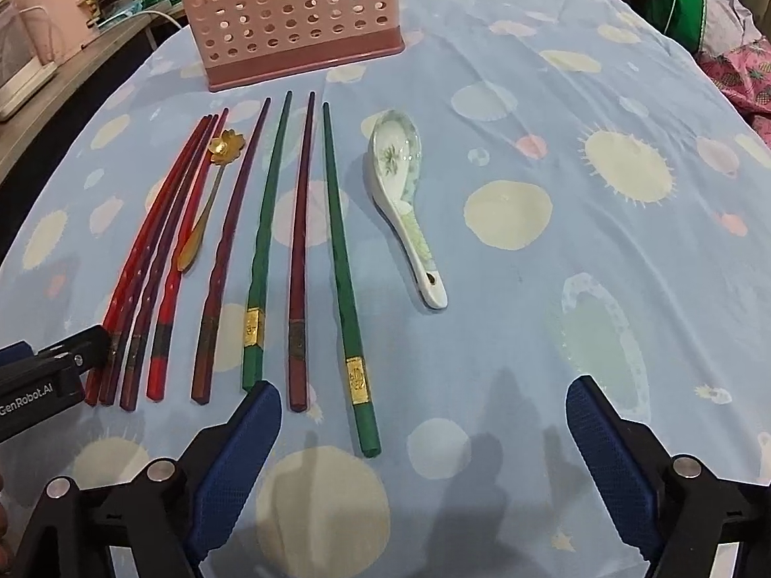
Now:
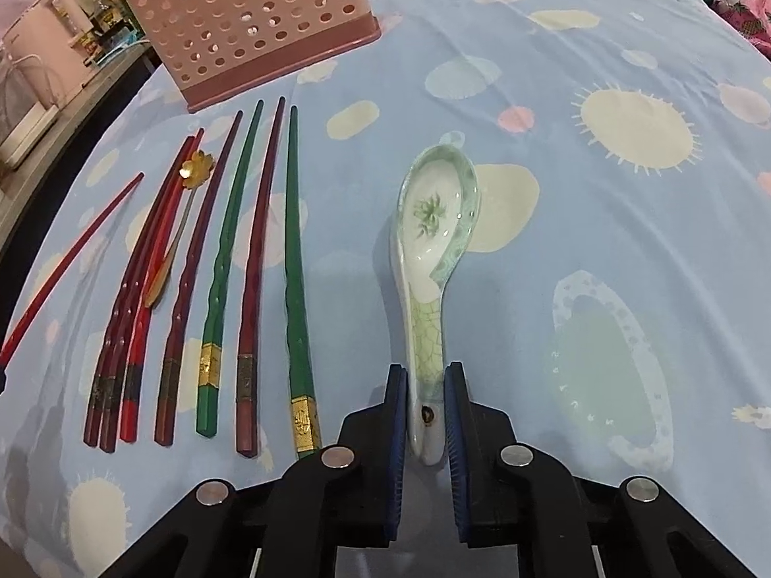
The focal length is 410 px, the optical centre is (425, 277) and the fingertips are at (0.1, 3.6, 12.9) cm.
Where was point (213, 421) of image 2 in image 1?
[259, 379]
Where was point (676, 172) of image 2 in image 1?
[657, 206]
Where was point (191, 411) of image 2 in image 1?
[235, 369]
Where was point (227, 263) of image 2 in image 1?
[267, 237]
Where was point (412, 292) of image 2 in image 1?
[451, 277]
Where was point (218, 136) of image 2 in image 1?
[245, 118]
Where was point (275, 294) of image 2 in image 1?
[321, 268]
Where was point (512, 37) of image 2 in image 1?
[524, 71]
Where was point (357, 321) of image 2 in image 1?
[398, 296]
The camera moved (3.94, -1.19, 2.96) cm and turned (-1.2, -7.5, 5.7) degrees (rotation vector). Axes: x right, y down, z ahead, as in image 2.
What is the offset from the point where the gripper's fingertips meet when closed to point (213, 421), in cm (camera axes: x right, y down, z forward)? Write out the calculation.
Match in image 1: (259, 379)
Lens distortion: too large to triangulate
Estimated depth ≈ 13.9 cm
Right of the camera ≈ -8.4 cm
Down from the camera ≈ 5.7 cm
Offset = (right, down, depth) − fingertips = (-8.4, 5.7, 13.9) − (0.1, 3.6, 12.9) = (-8.5, 2.1, 1.0) cm
Between the fingers? no
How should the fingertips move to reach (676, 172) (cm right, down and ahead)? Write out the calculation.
Match in image 1: (657, 206)
Lens distortion: large, but it has little effect on this depth
With the camera's turn undone = (657, 206) rotated by (1.2, 7.5, -5.7) degrees = (725, 163)
Parallax in x = 725 − 676 = 49 px
Pixels from centre = 725 − 425 = 300 px
Depth = (focal length × move right − pixels from centre × move ahead) ÷ parallax = (410 × 3.94 − 300 × 2.96) ÷ 49 = (1615.4 − 888) ÷ 49 = 727.4 ÷ 49 = 14.8 cm
Right of the camera ≈ 10.7 cm
Down from the camera ≈ -4.5 cm
Offset = (right, down, depth) − fingertips = (10.7, -4.5, 14.8) − (0.1, 3.6, 12.9) = (10.6, -8.1, 1.9) cm
Between the fingers? no
